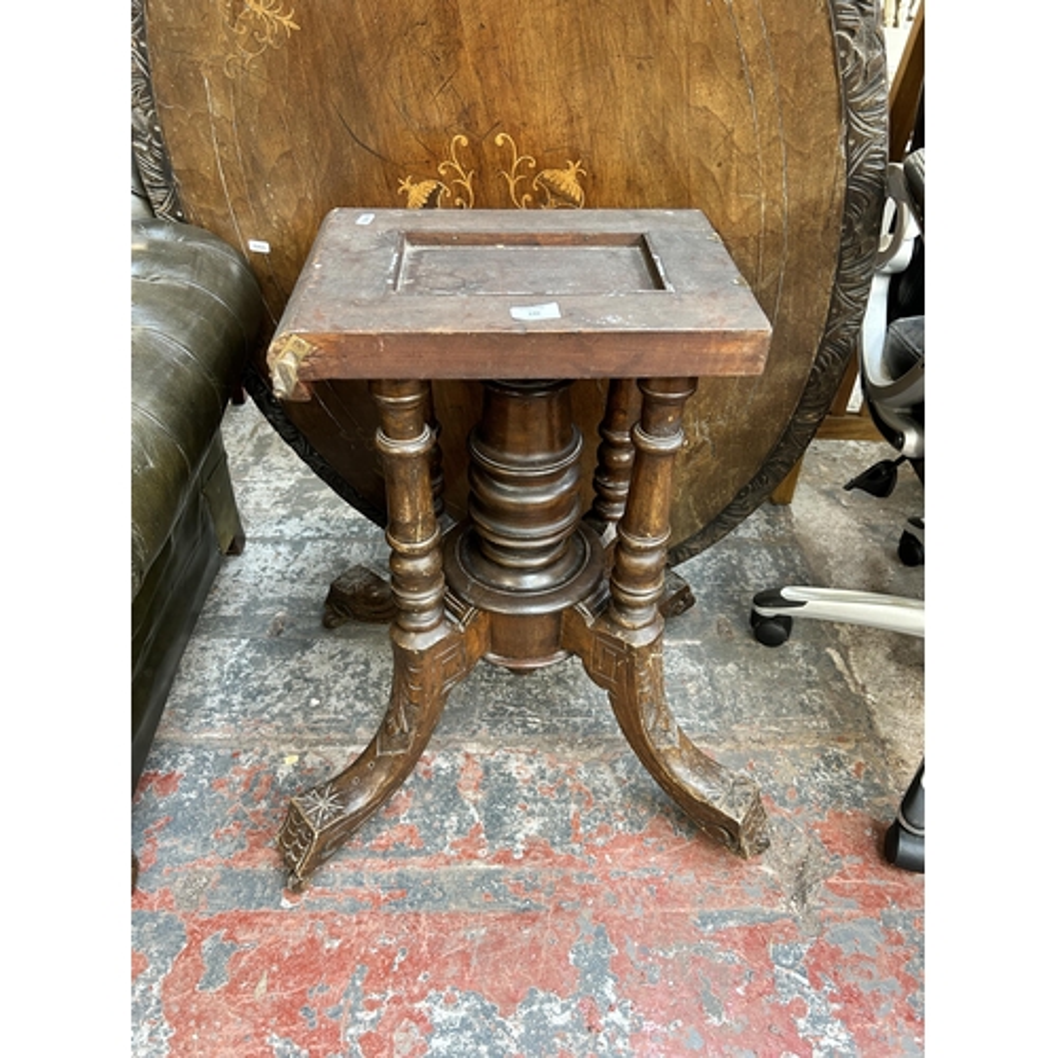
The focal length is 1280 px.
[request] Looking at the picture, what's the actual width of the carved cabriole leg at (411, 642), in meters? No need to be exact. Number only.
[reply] 0.09
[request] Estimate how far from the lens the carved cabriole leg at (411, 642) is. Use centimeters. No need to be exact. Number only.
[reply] 144
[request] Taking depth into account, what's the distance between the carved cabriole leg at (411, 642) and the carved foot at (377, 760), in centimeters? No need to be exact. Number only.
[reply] 17
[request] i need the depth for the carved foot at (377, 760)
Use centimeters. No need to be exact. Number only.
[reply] 152
